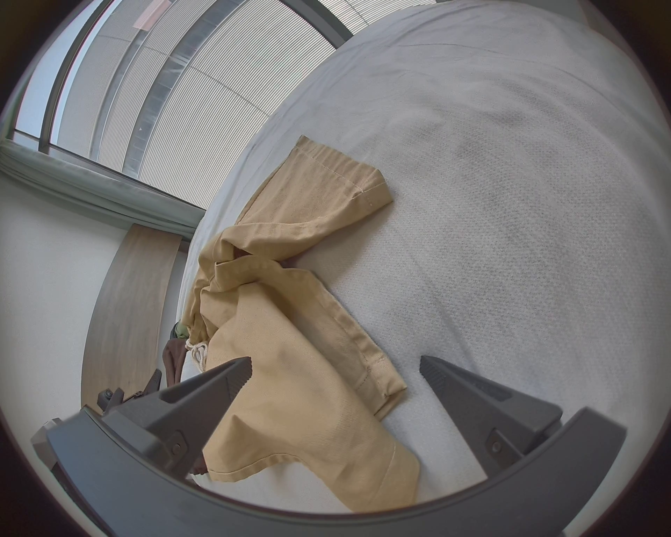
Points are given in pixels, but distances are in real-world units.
distance from the spot at pixel (429, 347) to the spot at pixel (492, 183) is roughly 0.10m
The spot at pixel (352, 295) is at a depth of 0.12m.
From the spot at pixel (469, 255) to the spot at pixel (352, 295) it is 0.07m.
From the spot at pixel (324, 278) to the spot at pixel (359, 227) it is 0.05m.
Seen from the camera, the spot at pixel (492, 183) lies at a depth of 0.07m.
The depth at the spot at pixel (469, 255) is 0.08m.
Of the spot at pixel (429, 347) and the spot at pixel (324, 278), the one nearer the lens is the spot at pixel (429, 347).
